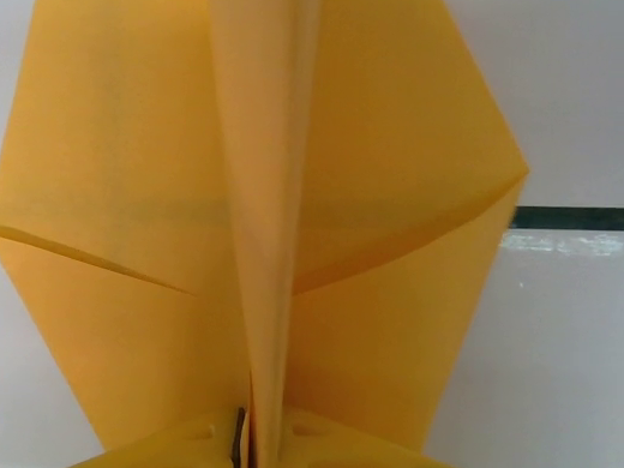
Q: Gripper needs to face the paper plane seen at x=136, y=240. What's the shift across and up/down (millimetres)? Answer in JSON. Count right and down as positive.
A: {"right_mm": -23, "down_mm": -35}
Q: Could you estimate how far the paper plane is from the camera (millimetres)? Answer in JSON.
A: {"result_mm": 90}
